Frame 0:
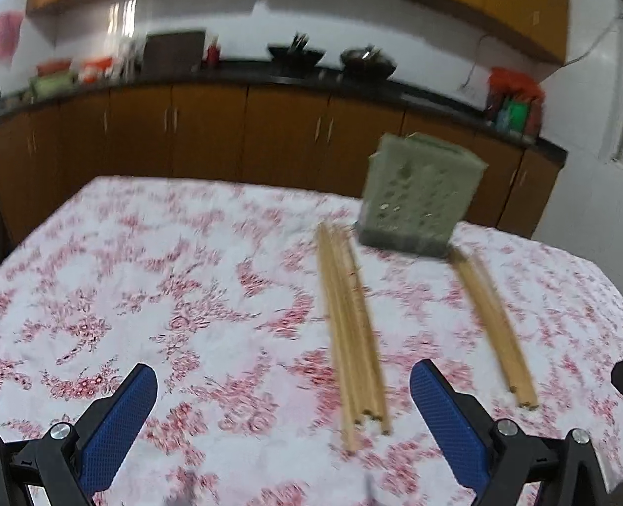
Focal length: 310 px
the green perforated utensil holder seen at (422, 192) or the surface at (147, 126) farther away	the surface at (147, 126)
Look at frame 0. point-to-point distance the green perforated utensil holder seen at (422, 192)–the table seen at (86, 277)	38.8 centimeters
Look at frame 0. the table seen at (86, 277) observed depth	25.3 centimeters
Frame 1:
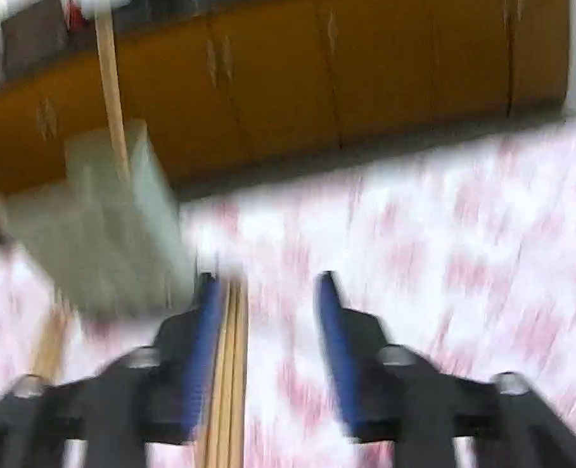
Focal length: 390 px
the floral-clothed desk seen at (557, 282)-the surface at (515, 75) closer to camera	the floral-clothed desk seen at (557, 282)
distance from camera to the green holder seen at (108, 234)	25.6 centimeters
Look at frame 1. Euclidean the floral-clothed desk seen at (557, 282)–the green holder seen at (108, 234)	35.9 centimeters
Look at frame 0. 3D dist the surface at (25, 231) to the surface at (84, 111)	74.4 centimeters
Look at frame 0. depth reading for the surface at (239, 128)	138.6 centimeters
